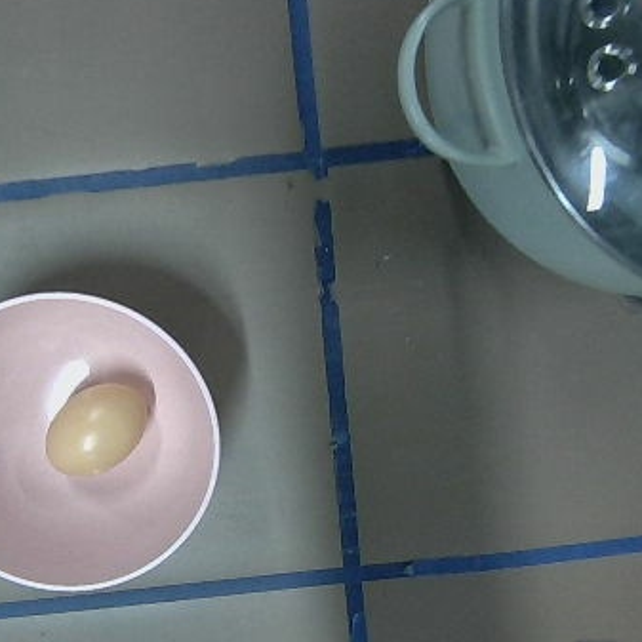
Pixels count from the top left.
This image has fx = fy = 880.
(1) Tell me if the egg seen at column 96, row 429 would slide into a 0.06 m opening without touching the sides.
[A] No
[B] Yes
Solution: [B]
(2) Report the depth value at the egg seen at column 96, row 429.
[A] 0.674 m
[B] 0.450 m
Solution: [B]
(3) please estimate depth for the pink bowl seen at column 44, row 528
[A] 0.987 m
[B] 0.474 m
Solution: [B]
